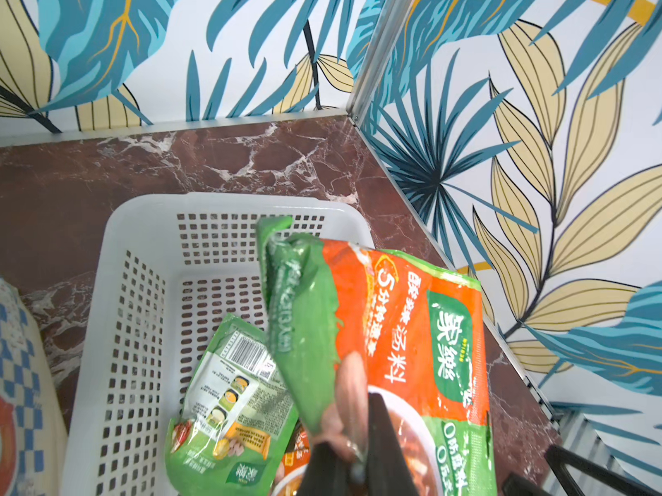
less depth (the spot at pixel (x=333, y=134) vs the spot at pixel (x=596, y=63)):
The spot at pixel (x=596, y=63).
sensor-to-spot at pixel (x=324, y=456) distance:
6.6 cm.
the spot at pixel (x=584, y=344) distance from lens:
41.6 cm.
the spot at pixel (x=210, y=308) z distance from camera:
35.1 cm.
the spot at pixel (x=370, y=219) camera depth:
50.9 cm.
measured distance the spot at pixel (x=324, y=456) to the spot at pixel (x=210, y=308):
31.9 cm.
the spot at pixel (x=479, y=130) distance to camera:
45.3 cm.
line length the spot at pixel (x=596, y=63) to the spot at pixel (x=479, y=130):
16.0 cm.
